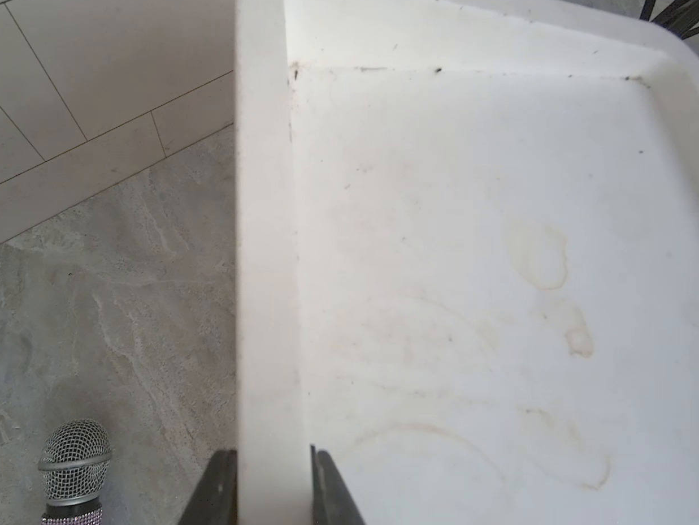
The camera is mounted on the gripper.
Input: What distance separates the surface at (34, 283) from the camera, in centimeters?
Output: Around 29.8 cm.
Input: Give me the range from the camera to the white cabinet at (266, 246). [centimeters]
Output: I'd estimate 8.0 cm.
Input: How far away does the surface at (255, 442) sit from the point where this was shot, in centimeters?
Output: 6.8 cm or so.
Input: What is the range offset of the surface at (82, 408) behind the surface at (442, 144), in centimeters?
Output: Approximately 14.6 cm.
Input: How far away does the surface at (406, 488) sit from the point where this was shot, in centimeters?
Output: I'd estimate 10.1 cm.
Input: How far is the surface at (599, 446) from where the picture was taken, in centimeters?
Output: Roughly 12.6 cm.
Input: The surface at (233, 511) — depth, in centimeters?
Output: I'd say 7.4 cm.
